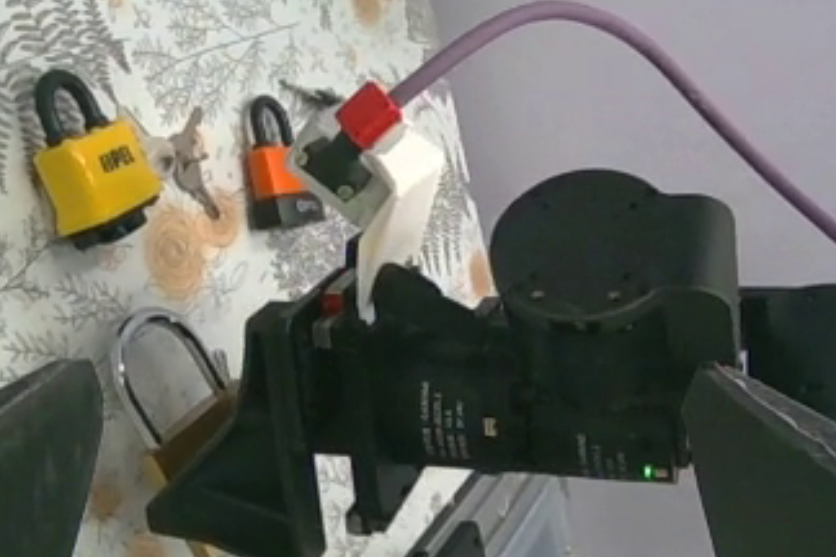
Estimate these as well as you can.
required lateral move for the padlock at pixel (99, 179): left
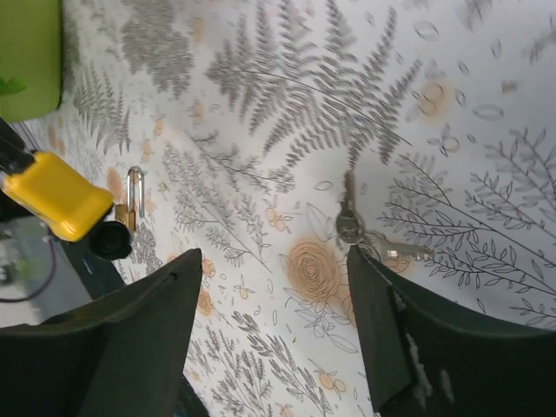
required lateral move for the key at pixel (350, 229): right
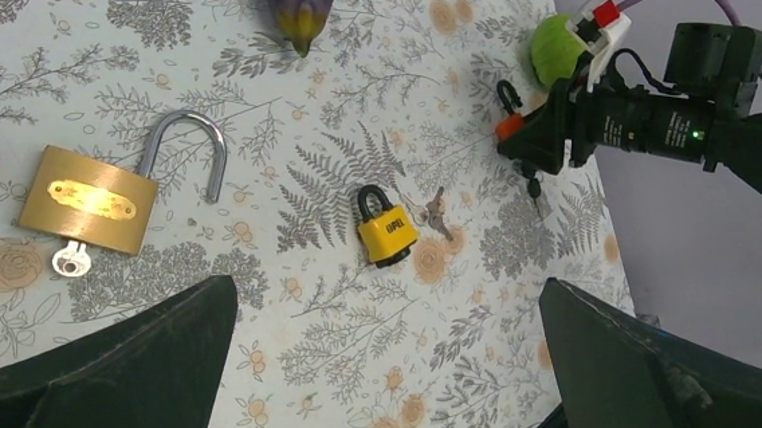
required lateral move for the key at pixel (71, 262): left
